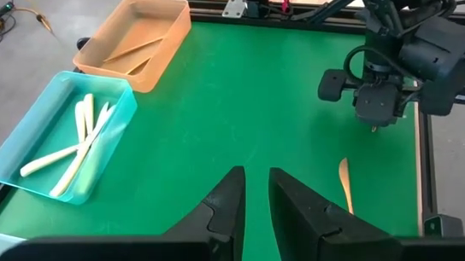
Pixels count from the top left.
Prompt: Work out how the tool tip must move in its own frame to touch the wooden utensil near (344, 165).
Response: 17.8 centimeters right, 15.9 centimeters down, 32.3 centimeters forward.

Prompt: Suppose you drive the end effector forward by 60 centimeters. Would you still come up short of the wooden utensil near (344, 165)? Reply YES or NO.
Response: NO.

